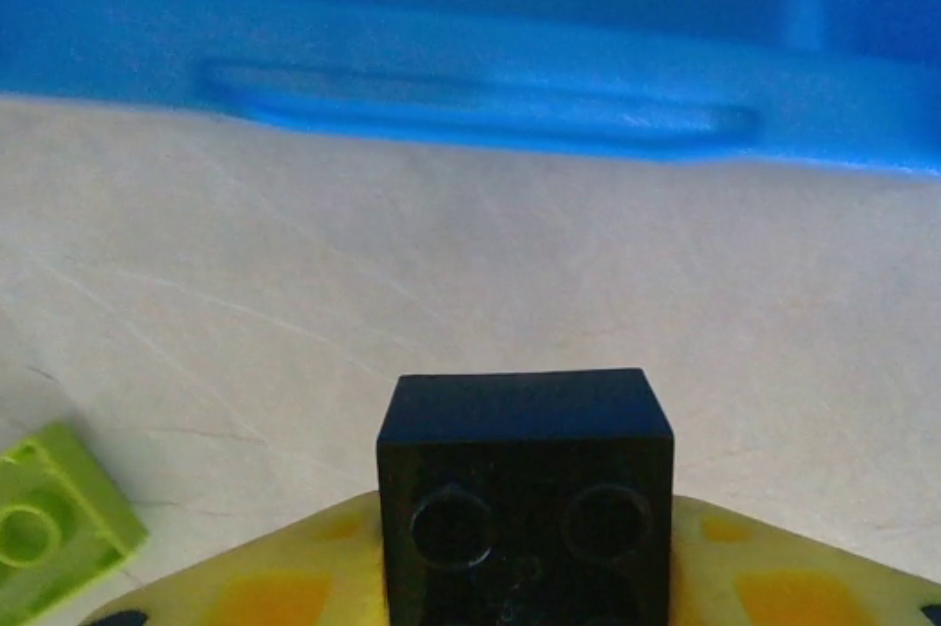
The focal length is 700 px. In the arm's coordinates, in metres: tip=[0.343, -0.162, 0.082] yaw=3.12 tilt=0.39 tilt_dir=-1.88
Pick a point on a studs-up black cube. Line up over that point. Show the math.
Studs-up black cube: at (527, 482)
Going straight down, the gripper lands at: (529, 536)
Offset right in the image ≈ -0.002 m
Offset up in the image ≈ 0.014 m
Image right, in the arm's axes = (cos(yaw), sin(yaw)) = (cos(3.12), sin(3.12)) = (-1.000, 0.022)
Image up, in the arm's axes = (-sin(yaw), cos(yaw)) = (-0.022, -1.000)
Move = offset right × image right + offset up × image up = -0.002 × (-1.000, 0.022) + 0.014 × (-0.022, -1.000) = (0.002, -0.014) m
Goal = tip + move = (0.343, -0.162) + (0.002, -0.014) = (0.345, -0.176) m
Distance to move = √(0.002² + (-0.014)²) = 0.014 m
Lined up before moving (within 0.02 m)? 0.014 < 0.02, so yes
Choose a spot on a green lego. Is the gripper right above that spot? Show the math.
Green lego: at (47, 523)
Going straight down, the gripper lands at: (529, 536)
Offset right in the image ≈ -0.090 m
Offset up in the image ≈ -0.018 m
Image right, in the arm's axes = (cos(yaw), sin(yaw)) = (cos(3.12), sin(3.12)) = (-1.000, 0.022)
Image up, in the arm's axes = (-sin(yaw), cos(yaw)) = (-0.022, -1.000)
Move = offset right × image right + offset up × image up = -0.090 × (-1.000, 0.022) + (-0.018) × (-0.022, -1.000) = (0.090, 0.016) m
Goal = tip + move = (0.343, -0.162) + (0.090, 0.016) = (0.433, -0.146) m
Distance to move = √(0.090² + 0.016²) = 0.091 m
Lined up (within 0.02 m)? 0.091 ≥ 0.02, so no
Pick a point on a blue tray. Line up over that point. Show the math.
Blue tray: at (874, 2)
Going straight down, the gripper lands at: (529, 536)
Offset right in the image ≈ 0.067 m
Offset up in the image ≈ 0.080 m
Image right, in the arm's axes = (cos(yaw), sin(yaw)) = (cos(3.12), sin(3.12)) = (-1.000, 0.022)
Image up, in the arm's axes = (-sin(yaw), cos(yaw)) = (-0.022, -1.000)
Move = offset right × image right + offset up × image up = 0.067 × (-1.000, 0.022) + 0.080 × (-0.022, -1.000) = (-0.069, -0.079) m
Goal = tip + move = (0.343, -0.162) + (-0.069, -0.079) = (0.274, -0.241) m
Distance to move = √((-0.069)² + (-0.079)²) = 0.105 m
Lined up before moving (within 0.02 m)? 0.105 ≥ 0.02, so no
